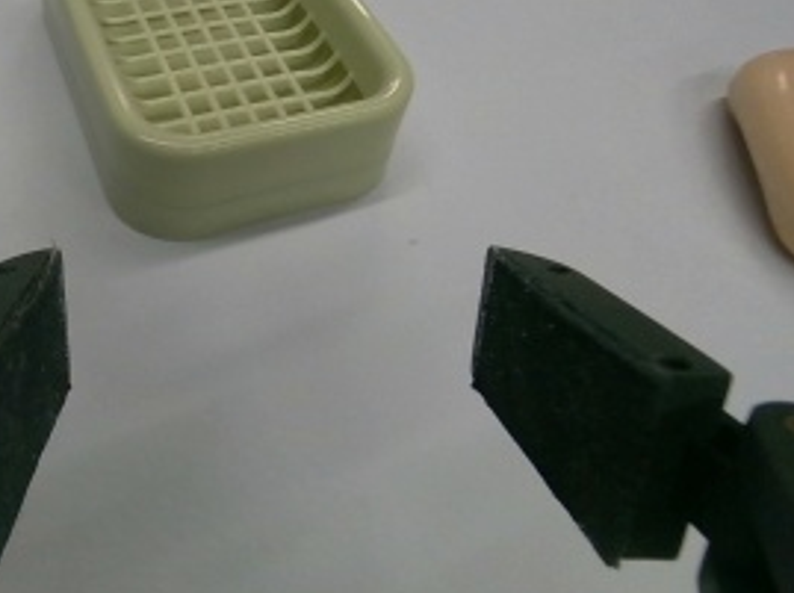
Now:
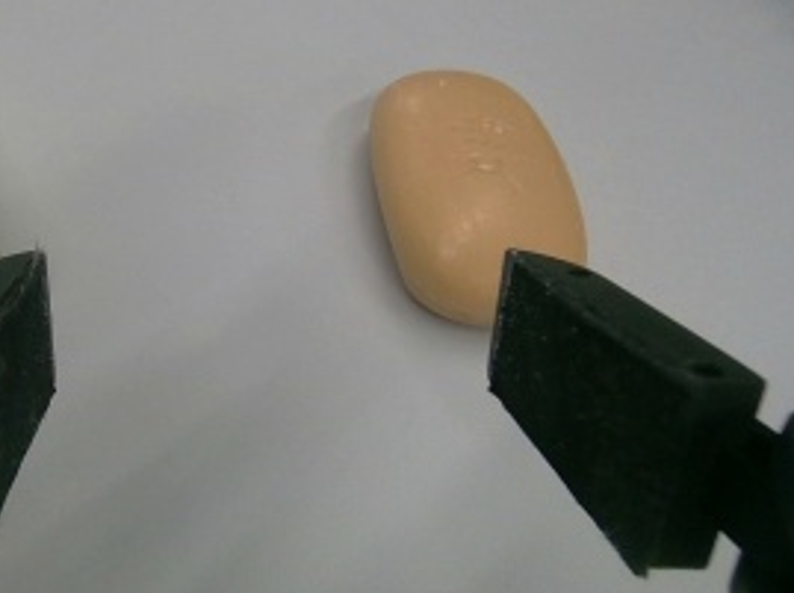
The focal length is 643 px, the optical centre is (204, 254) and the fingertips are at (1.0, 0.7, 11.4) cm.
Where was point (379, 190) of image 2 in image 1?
[752, 148]
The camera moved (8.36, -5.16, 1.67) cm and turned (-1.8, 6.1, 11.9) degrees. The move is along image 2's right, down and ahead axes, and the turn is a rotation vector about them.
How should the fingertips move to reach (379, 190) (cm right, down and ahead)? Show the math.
Match in image 1: (752, 148)
Lens distortion: small
With the camera's turn undone = (752, 148) rotated by (1.8, -6.1, -11.9) degrees = (615, 40)
Shift in x = 615 − 379 = 236 px
Pixels from centre = 615 − 204 = 411 px
Depth = (focal length × move right − pixels from centre × move ahead) ÷ shift = (643 × 8.36 − 411 × 1.67) ÷ 236 = (5375.48 − 686.37) ÷ 236 = 4689.11 ÷ 236 = 19.9 cm
Right of the camera = (x − centre x) × depth ÷ focal length = (379 − 204) × 19.9 ÷ 643 = 5.4 cm
Down from the camera = (y − centre y) × depth ÷ focal length = (190 − 254) × 19.9 ÷ 643 = -2.0 cm
From the fingertips = (right, down, depth) − fingertips = (5.4, -2.0, 19.9) − (1.0, 0.7, 11.4) = (4.4, -2.7, 8.5) cm
Between the fingers? no
